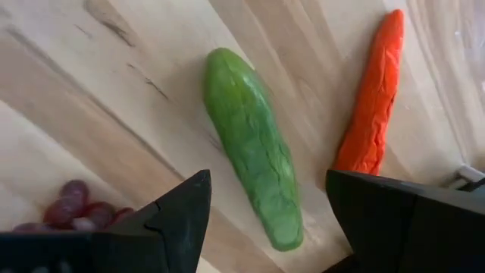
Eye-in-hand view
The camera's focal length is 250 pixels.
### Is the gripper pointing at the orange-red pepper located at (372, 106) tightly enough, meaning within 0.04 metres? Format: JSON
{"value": false}

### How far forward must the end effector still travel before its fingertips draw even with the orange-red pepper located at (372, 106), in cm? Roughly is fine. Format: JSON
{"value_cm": 6}

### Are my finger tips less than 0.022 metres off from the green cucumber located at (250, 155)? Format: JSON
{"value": false}

